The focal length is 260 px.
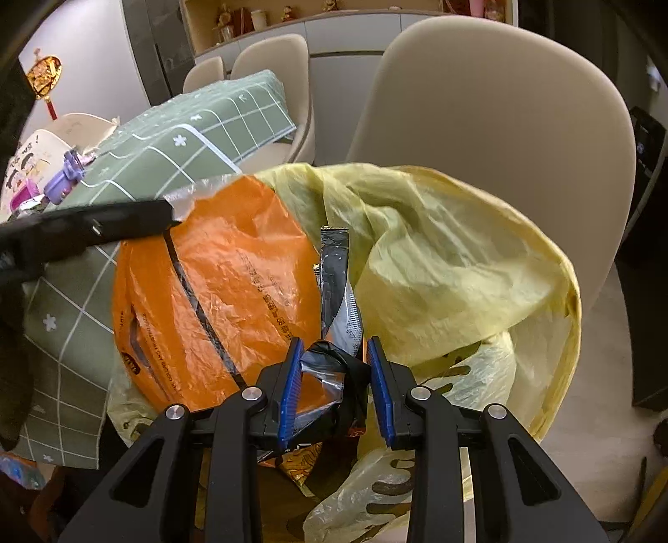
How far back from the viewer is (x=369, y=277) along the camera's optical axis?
14.7 centimetres

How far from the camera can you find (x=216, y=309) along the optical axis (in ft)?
0.339

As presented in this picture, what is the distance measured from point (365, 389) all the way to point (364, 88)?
113.2 centimetres

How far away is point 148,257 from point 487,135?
0.342 m

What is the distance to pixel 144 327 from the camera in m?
0.092

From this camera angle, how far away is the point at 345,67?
80.0cm

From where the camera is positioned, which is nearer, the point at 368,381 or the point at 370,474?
the point at 370,474

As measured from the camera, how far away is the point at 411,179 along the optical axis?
0.149m

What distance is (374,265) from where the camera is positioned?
0.146 meters

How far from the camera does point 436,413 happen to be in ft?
0.211

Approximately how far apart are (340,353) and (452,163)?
0.955ft

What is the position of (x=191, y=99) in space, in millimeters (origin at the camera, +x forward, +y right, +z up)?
(344, -274, 344)

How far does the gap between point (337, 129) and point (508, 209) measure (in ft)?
3.851

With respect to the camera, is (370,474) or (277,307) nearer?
(370,474)

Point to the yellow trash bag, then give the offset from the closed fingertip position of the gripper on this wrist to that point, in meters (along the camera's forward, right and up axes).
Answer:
(459, 259), offset (-0.006, 0.063, 0.047)

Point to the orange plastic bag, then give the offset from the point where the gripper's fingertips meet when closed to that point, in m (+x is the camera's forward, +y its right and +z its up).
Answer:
(217, 292), offset (-0.024, -0.052, 0.031)

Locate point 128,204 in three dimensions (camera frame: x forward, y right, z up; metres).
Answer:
(0.080, -0.088, 0.032)

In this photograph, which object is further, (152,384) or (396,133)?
(396,133)

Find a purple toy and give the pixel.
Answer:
(63, 180)

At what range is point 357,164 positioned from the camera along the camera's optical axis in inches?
6.53
